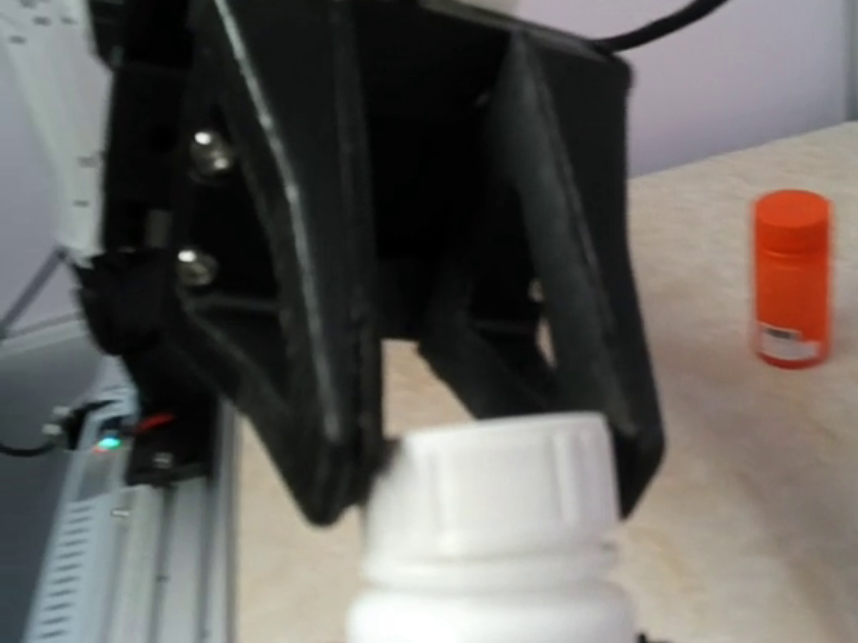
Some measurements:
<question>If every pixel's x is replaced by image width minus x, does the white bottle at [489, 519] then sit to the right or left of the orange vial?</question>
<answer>right</answer>
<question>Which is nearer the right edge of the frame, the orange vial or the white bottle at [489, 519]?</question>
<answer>the orange vial</answer>
